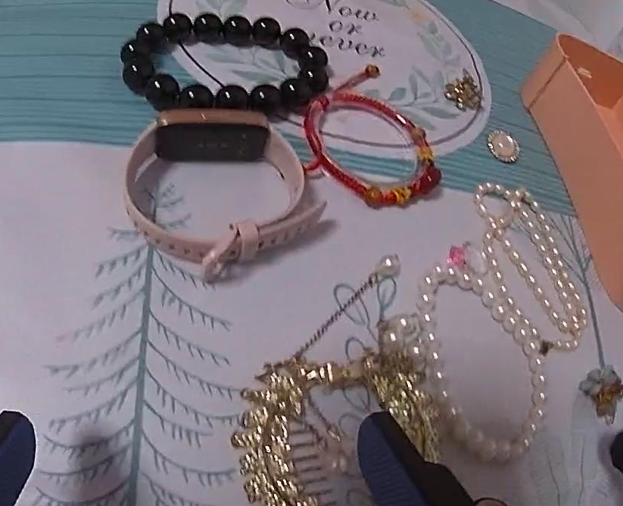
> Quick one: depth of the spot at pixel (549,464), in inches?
I'd say 6.6 in.
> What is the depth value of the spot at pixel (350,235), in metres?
Around 0.187 m.
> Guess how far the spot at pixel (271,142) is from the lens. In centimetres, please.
Somewhere near 17.9 cm.
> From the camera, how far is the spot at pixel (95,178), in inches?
Roughly 6.6 in.
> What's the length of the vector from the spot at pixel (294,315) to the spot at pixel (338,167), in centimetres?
That's roughly 6.8 cm.
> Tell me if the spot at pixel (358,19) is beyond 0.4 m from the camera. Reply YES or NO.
NO
